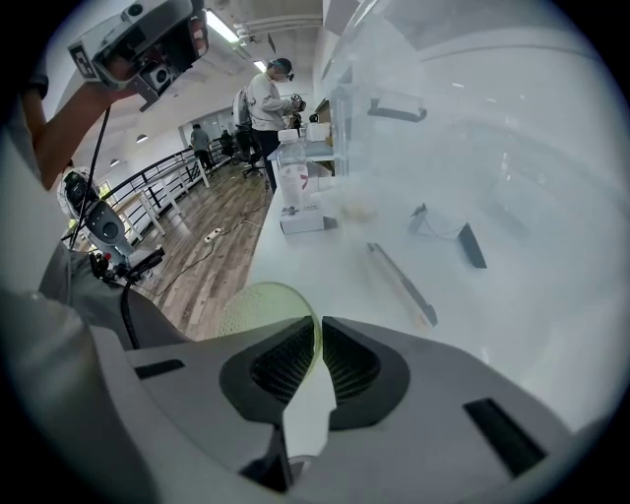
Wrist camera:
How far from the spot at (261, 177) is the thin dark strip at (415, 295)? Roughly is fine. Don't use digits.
three hundred forty-four centimetres
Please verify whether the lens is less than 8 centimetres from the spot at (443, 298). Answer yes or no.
no
